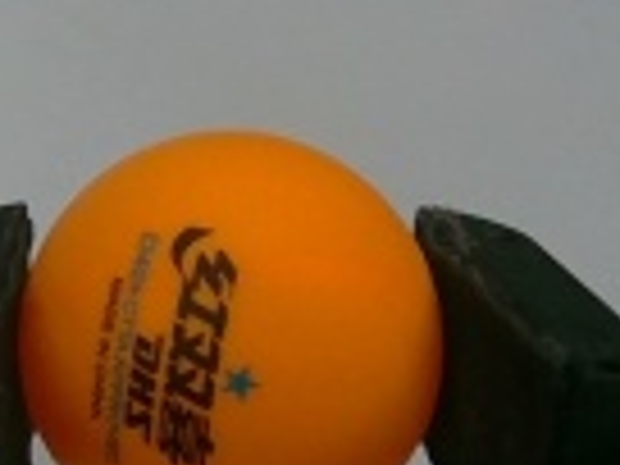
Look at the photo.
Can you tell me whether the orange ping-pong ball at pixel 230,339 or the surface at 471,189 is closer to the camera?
The orange ping-pong ball at pixel 230,339 is nearer.
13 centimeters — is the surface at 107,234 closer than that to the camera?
yes
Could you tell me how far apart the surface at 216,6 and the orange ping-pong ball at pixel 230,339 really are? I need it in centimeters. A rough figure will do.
I'd say 30 centimeters.
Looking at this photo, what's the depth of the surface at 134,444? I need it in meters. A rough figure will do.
Close to 0.07 meters.
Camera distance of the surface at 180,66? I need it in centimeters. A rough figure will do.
Close to 33 centimeters.
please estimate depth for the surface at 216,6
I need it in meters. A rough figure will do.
Looks like 0.35 meters.
